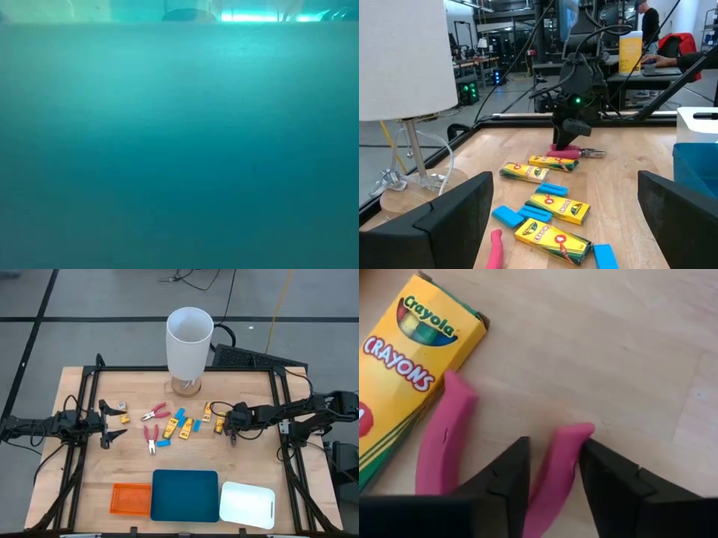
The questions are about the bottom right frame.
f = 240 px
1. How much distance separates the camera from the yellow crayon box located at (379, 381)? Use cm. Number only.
9.6
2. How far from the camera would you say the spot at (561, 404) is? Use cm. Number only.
11.0
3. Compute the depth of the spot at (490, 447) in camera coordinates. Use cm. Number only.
10.9
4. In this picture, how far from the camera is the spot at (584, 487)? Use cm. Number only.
10.9
